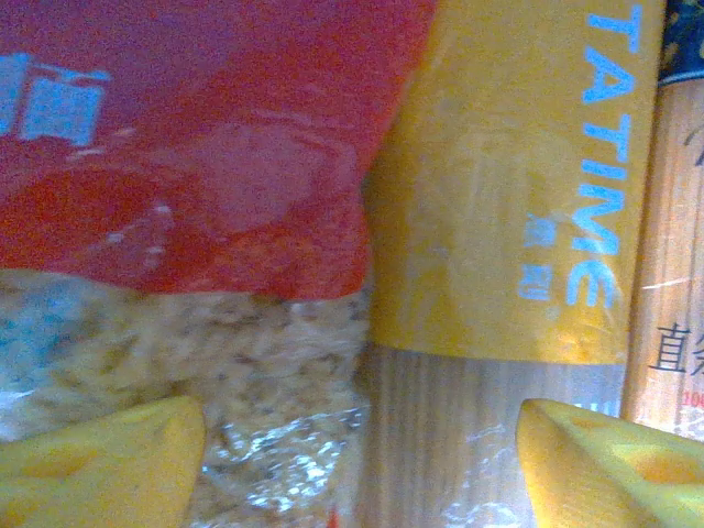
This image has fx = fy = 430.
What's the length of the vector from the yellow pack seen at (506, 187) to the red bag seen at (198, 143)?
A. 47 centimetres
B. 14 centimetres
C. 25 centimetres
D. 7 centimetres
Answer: D. 7 centimetres
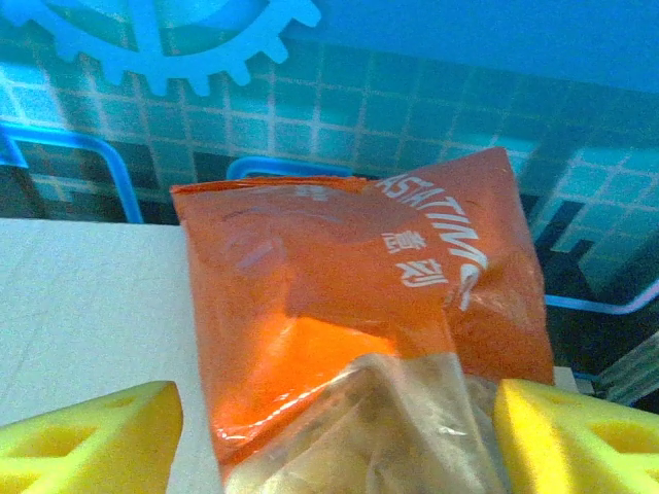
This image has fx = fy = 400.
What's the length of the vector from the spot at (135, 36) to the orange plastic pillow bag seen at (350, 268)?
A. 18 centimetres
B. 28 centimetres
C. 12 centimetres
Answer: B. 28 centimetres
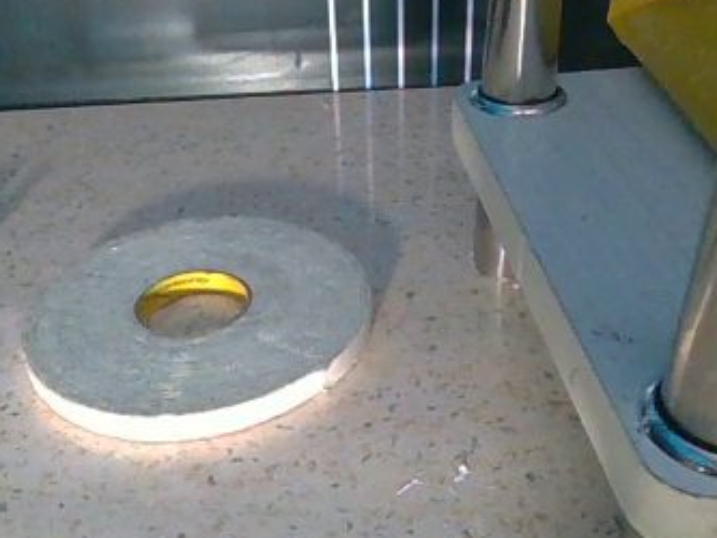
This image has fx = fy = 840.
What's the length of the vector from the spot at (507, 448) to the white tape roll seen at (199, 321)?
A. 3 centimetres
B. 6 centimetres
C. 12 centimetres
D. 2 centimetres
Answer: C. 12 centimetres
